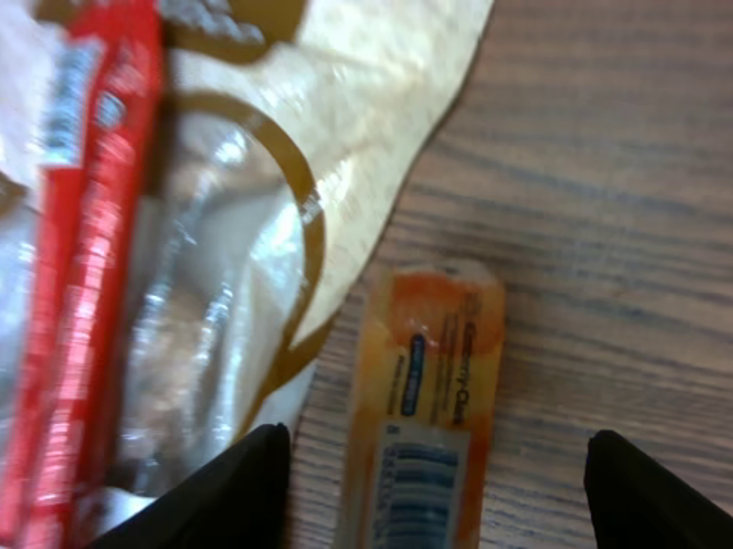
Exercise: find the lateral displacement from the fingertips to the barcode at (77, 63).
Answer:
86 millimeters to the left
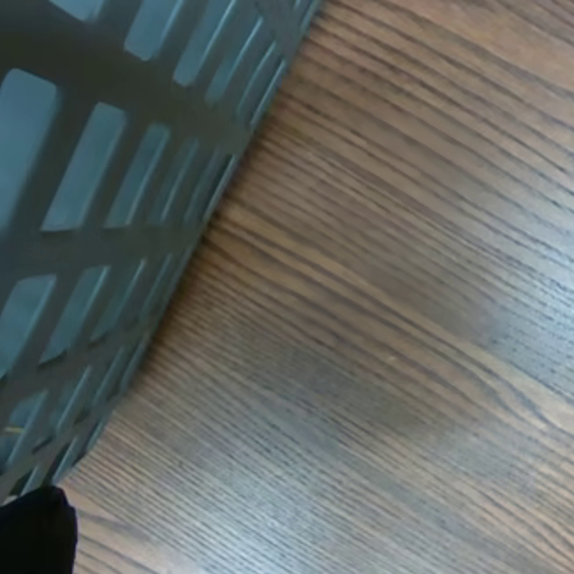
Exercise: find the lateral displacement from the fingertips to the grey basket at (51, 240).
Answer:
63 millimeters to the left
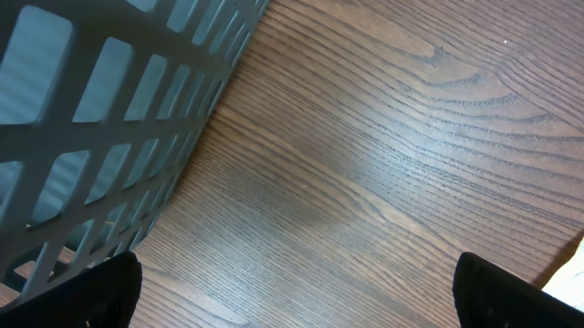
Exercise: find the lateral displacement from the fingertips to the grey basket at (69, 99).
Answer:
57 millimeters to the left
